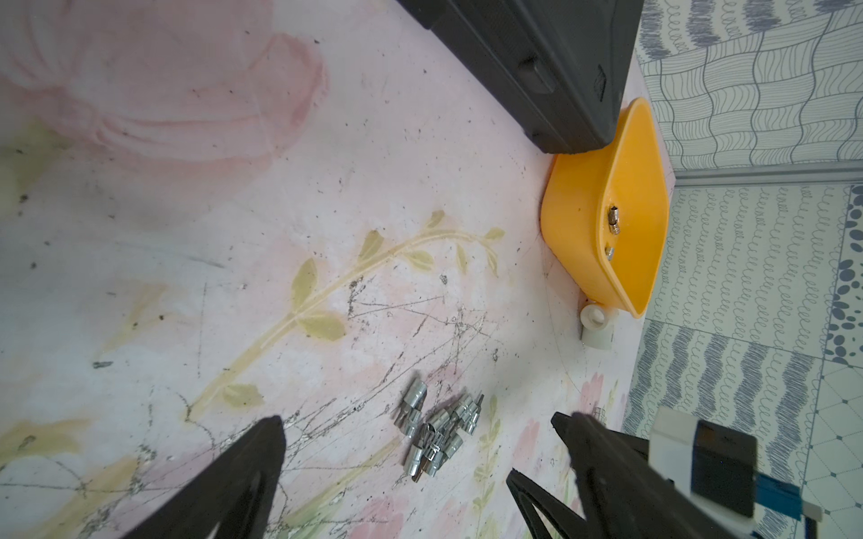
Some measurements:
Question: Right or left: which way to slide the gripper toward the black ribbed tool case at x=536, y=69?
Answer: right

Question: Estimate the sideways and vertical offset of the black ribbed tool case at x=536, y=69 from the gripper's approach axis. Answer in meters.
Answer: right by 0.069 m, up by 0.104 m

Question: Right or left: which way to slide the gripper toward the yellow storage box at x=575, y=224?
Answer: right

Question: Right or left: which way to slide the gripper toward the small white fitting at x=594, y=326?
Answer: right

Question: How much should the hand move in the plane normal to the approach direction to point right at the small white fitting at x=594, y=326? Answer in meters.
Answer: right by 0.228 m, down by 0.168 m

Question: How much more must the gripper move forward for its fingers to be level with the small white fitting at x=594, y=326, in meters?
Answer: ~0.265 m

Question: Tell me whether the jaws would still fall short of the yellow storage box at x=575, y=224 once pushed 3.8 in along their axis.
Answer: yes

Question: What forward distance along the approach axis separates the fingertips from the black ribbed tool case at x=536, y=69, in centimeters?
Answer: ~15.8 cm

